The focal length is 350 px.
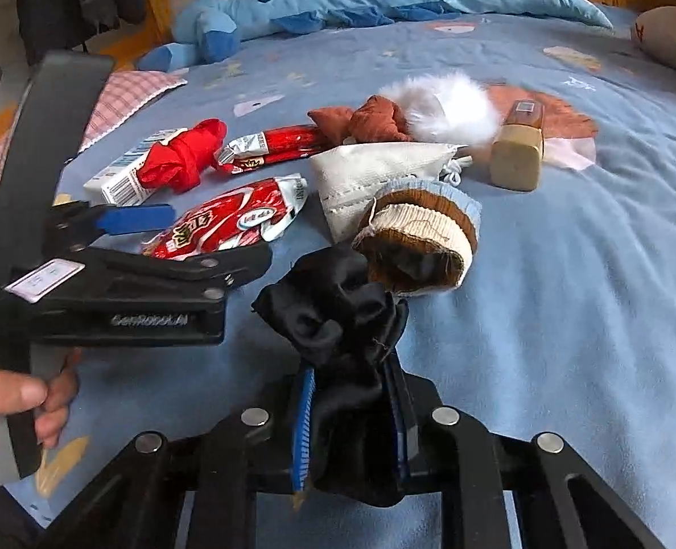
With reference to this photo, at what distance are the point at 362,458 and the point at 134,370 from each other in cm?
13.3

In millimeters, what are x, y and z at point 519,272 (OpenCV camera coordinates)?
(83, 0, 144)

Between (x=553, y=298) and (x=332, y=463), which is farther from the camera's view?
(x=553, y=298)

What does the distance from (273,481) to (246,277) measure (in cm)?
10.9

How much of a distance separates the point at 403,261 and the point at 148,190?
10.25 inches

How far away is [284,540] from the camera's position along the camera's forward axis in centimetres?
9.7

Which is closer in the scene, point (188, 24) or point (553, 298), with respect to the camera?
point (553, 298)

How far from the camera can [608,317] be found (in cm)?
11.9

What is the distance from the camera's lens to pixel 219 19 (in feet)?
2.637

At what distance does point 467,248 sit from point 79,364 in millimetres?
221

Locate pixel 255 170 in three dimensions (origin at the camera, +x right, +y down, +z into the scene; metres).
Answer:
(-0.064, -0.080, 0.258)

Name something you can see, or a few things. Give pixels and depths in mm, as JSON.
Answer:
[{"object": "blue plush toy", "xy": [346, 1], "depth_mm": 783}, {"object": "black cloth", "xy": [346, 337], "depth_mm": 107}, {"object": "wooden block", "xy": [517, 149], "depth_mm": 164}]

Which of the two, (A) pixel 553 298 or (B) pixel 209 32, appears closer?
(A) pixel 553 298

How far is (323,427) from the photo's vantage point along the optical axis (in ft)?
0.311

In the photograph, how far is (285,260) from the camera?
183 millimetres

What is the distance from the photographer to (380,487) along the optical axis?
0.086 m

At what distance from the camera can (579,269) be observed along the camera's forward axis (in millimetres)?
136

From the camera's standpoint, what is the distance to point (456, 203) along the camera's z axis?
0.450 feet
